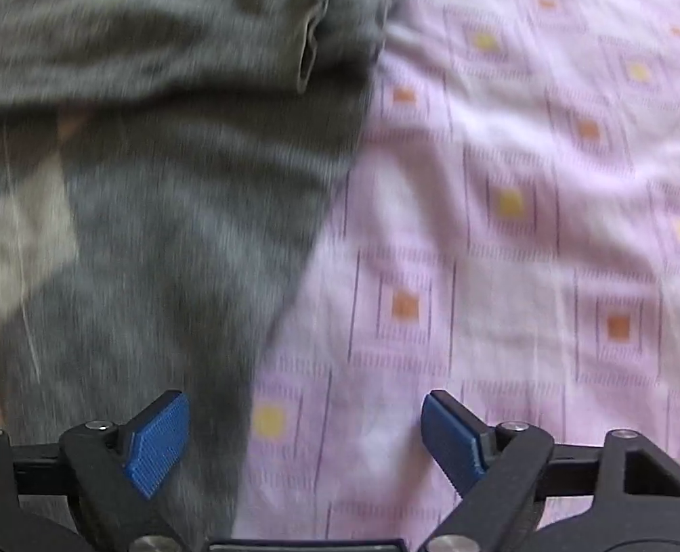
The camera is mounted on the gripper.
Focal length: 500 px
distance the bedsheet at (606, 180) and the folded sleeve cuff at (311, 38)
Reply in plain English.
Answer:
About 132 mm, straight-line.
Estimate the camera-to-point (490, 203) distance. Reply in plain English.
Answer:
Roughly 180 mm from the viewpoint.
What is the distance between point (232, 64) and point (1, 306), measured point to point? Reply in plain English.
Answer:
approx 133 mm
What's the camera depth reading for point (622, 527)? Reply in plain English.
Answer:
It's about 56 mm away.
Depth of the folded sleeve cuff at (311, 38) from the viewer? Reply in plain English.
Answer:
It's roughly 193 mm from the lens.
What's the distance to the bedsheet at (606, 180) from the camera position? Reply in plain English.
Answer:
Approximately 181 mm.
